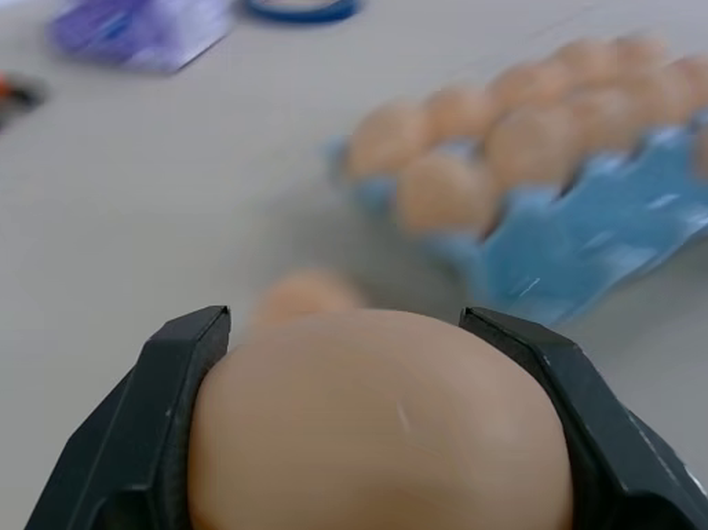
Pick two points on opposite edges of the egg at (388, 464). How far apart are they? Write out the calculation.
Actual span ≈ 4.5 cm
Edges: (189, 464), (569, 464)
Span in the image = 569 - 189 = 380 px
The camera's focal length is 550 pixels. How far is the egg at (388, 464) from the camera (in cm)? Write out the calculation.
Depth = focal length · actual span / span in the image = 550 · 4.5 / 380 = 6.5 cm
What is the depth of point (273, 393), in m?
0.068
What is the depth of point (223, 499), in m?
0.064
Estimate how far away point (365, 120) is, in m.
0.274
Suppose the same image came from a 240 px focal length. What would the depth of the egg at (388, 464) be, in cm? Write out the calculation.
Depth = focal length · actual span / span in the image = 240 · 4.5 / 380 = 2.8 cm
